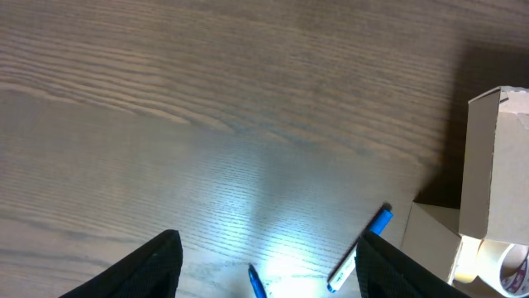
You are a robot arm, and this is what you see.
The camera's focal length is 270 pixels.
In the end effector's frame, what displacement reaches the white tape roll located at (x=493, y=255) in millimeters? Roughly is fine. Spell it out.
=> two hundred seventy-five millimetres right, then one hundred eighty-four millimetres down, then one hundred sixty-three millimetres forward
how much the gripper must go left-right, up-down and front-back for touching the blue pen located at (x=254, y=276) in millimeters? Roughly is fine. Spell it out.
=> seventeen millimetres left, then two hundred sixty-one millimetres down, then one hundred ninety-four millimetres forward
